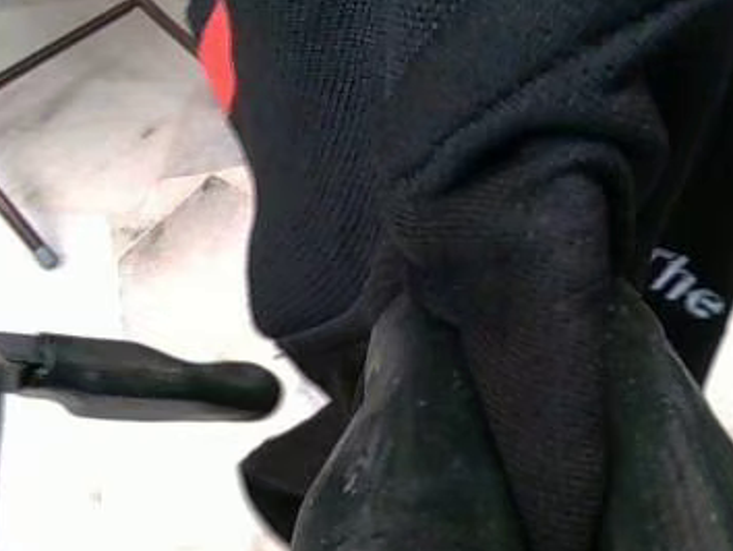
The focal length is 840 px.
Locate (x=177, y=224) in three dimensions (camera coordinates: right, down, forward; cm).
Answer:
(-24.2, -6.3, 111.0)

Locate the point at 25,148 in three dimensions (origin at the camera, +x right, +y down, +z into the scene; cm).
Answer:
(-46.7, -17.3, 120.6)

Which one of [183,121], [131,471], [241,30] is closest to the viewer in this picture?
[241,30]

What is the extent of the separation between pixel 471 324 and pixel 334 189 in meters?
0.06

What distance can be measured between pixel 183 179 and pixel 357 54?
1092mm

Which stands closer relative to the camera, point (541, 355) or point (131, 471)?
point (541, 355)

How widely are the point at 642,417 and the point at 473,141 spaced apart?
0.078ft

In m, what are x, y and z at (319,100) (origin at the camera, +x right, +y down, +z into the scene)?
(-0.006, -0.023, 0.114)

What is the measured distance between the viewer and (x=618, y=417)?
5.9cm

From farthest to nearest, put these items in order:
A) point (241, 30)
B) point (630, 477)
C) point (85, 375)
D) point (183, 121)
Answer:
point (183, 121)
point (85, 375)
point (241, 30)
point (630, 477)

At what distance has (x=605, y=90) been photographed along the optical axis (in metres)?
0.06

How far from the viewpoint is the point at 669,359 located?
0.06 m

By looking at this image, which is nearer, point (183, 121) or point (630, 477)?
point (630, 477)

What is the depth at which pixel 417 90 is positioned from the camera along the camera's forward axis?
69mm

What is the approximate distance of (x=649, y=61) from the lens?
0.06 metres

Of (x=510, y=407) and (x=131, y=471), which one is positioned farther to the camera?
(x=131, y=471)

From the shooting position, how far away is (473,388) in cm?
6.3

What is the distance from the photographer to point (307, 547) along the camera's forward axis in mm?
58

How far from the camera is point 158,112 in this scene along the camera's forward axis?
125.4 cm

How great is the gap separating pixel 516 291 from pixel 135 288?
3.365 ft

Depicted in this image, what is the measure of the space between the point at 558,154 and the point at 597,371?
1.6 cm

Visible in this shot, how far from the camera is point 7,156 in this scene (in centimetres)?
119.8

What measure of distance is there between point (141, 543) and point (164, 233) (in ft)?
1.34
